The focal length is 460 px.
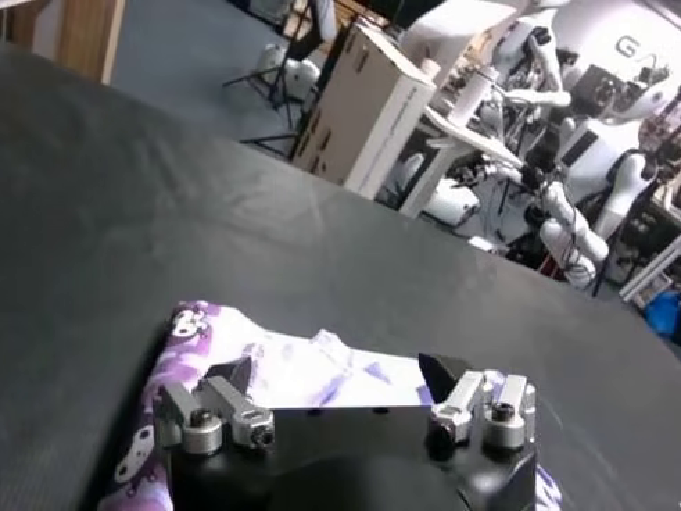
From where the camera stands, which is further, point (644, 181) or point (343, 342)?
point (644, 181)

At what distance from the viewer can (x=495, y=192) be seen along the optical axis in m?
4.36

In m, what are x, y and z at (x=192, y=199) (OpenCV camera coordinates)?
(-0.146, -0.055, 0.441)

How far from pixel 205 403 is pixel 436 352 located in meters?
0.31

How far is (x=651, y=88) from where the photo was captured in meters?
1.83

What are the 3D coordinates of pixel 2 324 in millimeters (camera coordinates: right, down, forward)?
(-194, 39, 250)

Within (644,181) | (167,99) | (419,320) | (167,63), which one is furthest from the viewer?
(167,63)

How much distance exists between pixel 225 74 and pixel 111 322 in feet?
11.59

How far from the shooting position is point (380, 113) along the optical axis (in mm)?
1298

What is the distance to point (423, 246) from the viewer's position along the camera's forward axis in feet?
2.05

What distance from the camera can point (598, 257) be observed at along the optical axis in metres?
1.88

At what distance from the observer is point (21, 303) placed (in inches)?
10.48

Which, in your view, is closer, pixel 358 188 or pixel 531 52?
pixel 358 188

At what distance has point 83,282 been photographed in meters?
0.30

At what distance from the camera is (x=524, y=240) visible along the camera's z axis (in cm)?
234.8

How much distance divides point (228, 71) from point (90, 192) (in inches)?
136.92

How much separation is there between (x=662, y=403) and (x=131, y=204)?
68.9 centimetres

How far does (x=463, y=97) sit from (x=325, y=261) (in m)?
1.14

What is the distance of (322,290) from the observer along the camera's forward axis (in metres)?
0.43

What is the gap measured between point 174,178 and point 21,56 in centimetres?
24.3

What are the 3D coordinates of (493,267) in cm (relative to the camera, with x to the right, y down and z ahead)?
(22.8, 1.8, 69.1)

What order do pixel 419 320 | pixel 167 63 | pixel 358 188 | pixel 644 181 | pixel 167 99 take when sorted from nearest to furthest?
pixel 419 320, pixel 358 188, pixel 644 181, pixel 167 99, pixel 167 63
